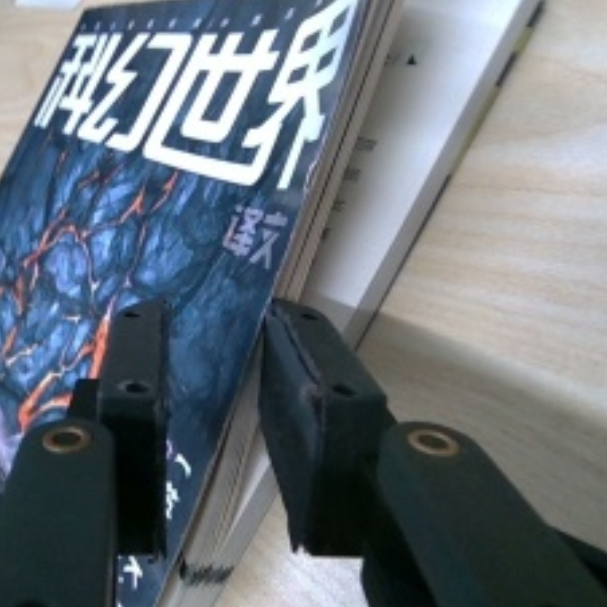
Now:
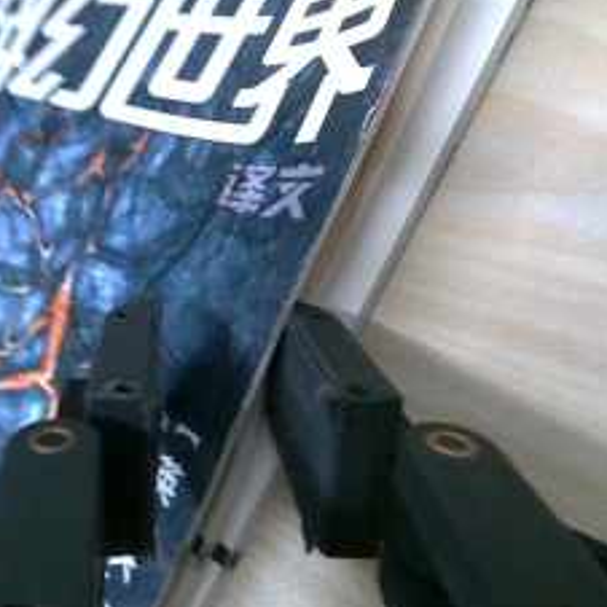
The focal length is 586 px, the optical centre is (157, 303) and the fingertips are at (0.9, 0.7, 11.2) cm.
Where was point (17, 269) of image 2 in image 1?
[73, 300]
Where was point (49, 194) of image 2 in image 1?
[100, 231]
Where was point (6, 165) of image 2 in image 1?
[71, 204]
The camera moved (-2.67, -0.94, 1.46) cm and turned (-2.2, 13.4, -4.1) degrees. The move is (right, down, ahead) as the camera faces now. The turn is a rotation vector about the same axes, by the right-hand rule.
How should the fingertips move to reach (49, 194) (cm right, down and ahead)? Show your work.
Same point in image 1: (100, 231)
Lens distortion: small
Without the rotation = (100, 231) rotated by (2.2, -13.4, 4.1) degrees = (-38, 194)
Parallax in x = -38 - 49 = -87 px
Pixels from centre = -38 - 157 = -195 px
Depth = (focal length * move right - pixels from centre * move ahead) / parallax = (586 * (-2.67) - (-195) * 1.46) / (-87) = (-1564.62 - (-284.7)) / (-87) = -1279.92 / (-87) = 14.7 cm
Right of the camera = (x - centre x) * depth / focal length = (49 - 157) * 14.7 / 586 = -2.7 cm
Down from the camera = (y - centre y) * depth / focal length = (194 - 303) * 14.7 / 586 = -2.7 cm
From the fingertips = (right, down, depth) - fingertips = (-2.7, -2.7, 14.7) - (0.9, 0.7, 11.2) = (-3.6, -3.4, 3.5) cm
Between the fingers? no
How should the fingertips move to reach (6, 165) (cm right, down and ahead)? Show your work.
Same point in image 1: (71, 204)
Lens distortion: small
Without the rotation = (71, 204) rotated by (2.2, -13.4, 4.1) degrees = (-69, 162)
Parallax in x = -69 - 6 = -75 px
Pixels from centre = -69 - 157 = -226 px
Depth = (focal length * move right - pixels from centre * move ahead) / parallax = (586 * (-2.67) - (-226) * 1.46) / (-75) = (-1564.62 - (-329.96)) / (-75) = -1234.66 / (-75) = 16.5 cm
Right of the camera = (x - centre x) * depth / focal length = (6 - 157) * 16.5 / 586 = -4.3 cm
Down from the camera = (y - centre y) * depth / focal length = (165 - 303) * 16.5 / 586 = -3.9 cm
From the fingertips = (right, down, depth) - fingertips = (-4.3, -3.9, 16.5) - (0.9, 0.7, 11.2) = (-5.2, -4.6, 5.3) cm
Between the fingers? no
